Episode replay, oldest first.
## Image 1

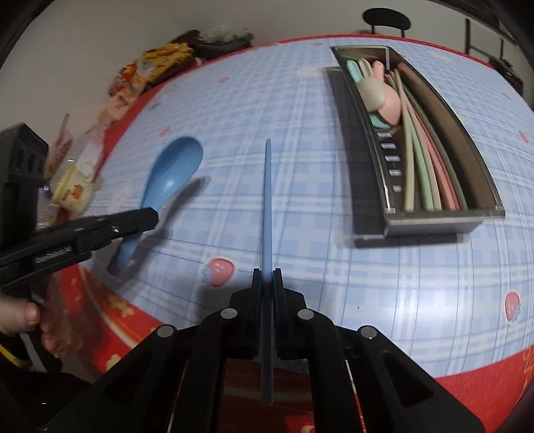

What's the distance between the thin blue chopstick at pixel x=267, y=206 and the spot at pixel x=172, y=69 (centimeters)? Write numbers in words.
Eighty-seven centimetres.
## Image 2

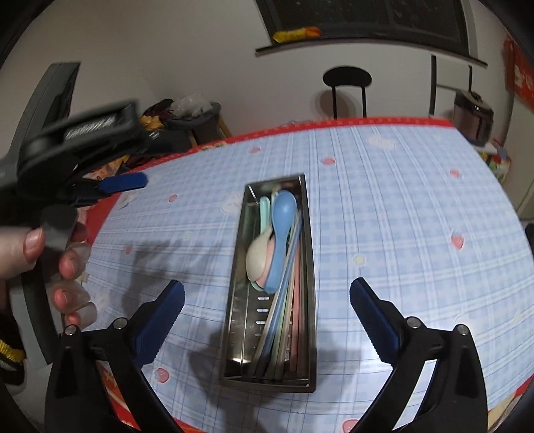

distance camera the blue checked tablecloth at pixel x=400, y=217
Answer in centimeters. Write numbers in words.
Twenty-five centimetres.
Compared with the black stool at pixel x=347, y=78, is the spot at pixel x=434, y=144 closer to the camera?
Yes.
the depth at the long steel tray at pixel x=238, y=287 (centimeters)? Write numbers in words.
Twenty-three centimetres.
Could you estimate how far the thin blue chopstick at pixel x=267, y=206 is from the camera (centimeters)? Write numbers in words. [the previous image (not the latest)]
Seventeen centimetres.
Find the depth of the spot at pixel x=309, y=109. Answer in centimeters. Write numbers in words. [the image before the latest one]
Twenty-one centimetres.
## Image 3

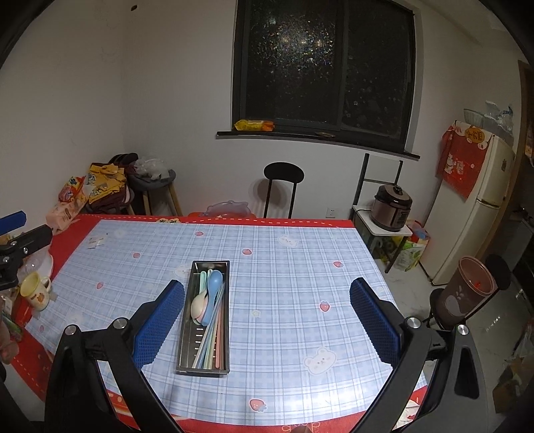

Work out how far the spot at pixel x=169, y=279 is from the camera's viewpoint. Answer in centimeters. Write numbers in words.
Forty-nine centimetres.
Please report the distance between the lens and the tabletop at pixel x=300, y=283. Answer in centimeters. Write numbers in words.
Fifty-one centimetres.
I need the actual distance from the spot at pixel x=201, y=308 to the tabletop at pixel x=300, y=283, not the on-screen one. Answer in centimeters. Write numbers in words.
Twenty-six centimetres.
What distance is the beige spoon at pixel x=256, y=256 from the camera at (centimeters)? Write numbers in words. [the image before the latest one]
Twenty-five centimetres.
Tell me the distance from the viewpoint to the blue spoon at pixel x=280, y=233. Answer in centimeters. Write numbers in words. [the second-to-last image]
Twenty-seven centimetres.
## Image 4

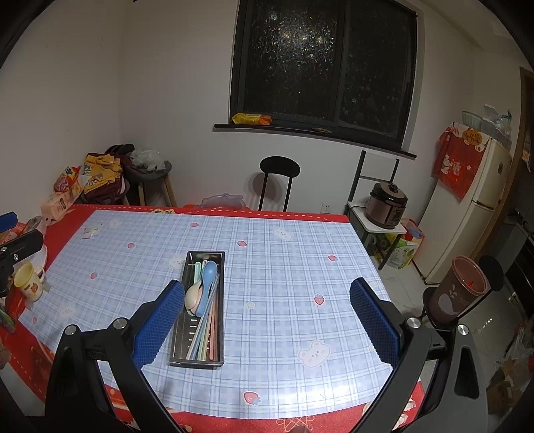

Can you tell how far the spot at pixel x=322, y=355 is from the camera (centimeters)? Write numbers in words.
Thirty-four centimetres.
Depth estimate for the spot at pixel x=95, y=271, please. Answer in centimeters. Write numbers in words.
Forty-three centimetres.
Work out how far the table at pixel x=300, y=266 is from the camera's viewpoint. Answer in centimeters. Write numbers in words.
Fifty-four centimetres.
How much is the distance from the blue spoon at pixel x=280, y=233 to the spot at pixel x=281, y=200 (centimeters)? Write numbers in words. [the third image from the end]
Five centimetres.
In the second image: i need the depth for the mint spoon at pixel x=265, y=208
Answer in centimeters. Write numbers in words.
Thirty-two centimetres.
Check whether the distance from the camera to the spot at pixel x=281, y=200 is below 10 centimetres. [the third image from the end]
No.
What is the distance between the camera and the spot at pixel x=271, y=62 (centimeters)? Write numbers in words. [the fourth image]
One hundred eight centimetres.
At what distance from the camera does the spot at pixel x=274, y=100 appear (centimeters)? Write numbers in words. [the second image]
One hundred eight centimetres.
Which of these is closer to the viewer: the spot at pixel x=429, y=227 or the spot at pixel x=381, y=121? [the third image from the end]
The spot at pixel x=429, y=227.
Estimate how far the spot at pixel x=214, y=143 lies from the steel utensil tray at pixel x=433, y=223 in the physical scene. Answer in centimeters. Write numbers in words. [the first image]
Twenty-four centimetres.
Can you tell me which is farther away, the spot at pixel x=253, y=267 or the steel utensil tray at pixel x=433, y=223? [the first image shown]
The spot at pixel x=253, y=267.
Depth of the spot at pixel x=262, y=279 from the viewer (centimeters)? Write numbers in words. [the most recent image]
Fifty centimetres.
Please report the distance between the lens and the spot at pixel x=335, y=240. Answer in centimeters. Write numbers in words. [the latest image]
Sixty-five centimetres.
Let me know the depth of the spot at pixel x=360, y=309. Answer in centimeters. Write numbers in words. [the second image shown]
Nine centimetres.
